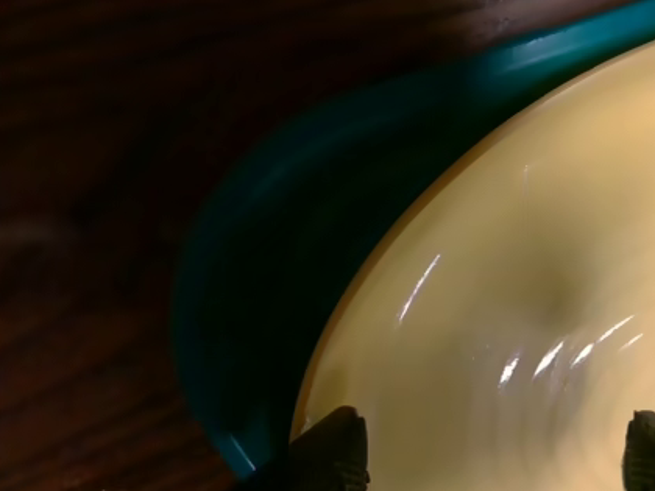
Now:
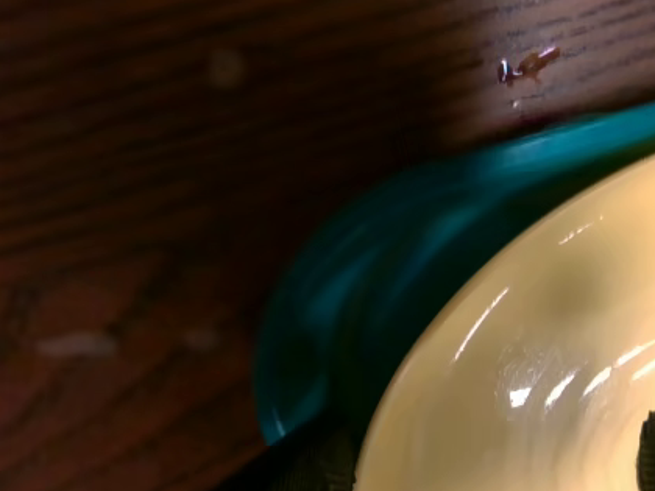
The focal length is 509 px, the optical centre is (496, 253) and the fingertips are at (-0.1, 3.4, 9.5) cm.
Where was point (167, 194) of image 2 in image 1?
[147, 41]
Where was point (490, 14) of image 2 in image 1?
out of view
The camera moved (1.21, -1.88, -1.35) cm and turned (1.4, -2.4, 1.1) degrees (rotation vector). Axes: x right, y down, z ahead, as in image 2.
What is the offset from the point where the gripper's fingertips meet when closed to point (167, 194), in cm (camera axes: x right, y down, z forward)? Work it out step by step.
Match in image 1: (147, 41)
Lens distortion: small
Corrected for the turn = (147, 41) rotated by (-1.4, 2.4, -1.1) degrees = (177, 67)
Shift in y = 67 - 194 = -127 px
Pixels from centre = 67 - 253 = -186 px
Depth = (focal length · move down - pixels from centre · move ahead) / shift = (509 · (-1.88) - (-186) · (-1.35)) / (-127) = (-956.92 - 251.1) / (-127) = -1208.02 / (-127) = 9.5 cm
Right of the camera = (x - centre x) · depth / focal length = (167 - 496) · 9.5 / 509 = -6.1 cm
Down from the camera = (y - centre y) · depth / focal length = (194 - 253) · 9.5 / 509 = -1.1 cm
From the fingertips = (right, down, depth) - fingertips = (-6.1, -1.1, 9.5) - (-0.1, 3.4, 9.5) = (-6.0, -4.5, 0.0) cm
Would closing now pinch that exact spot? no
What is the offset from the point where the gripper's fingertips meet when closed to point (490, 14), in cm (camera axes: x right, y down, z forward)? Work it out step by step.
Match in image 1: out of view, so can't triangulate
Estimated depth ≈ 9.1 cm
Right of the camera = (x - centre x) · depth / focal length = (490 - 496) · 9.1 / 509 = -0.1 cm
Down from the camera = (y - centre y) · depth / focal length = (14 - 253) · 9.1 / 509 = -4.3 cm
From the fingertips = (right, down, depth) - fingertips = (-0.1, -4.3, 9.1) - (-0.1, 3.4, 9.5) = (0.0, -7.7, -0.4) cm
Would closing now pinch that exact spot? no
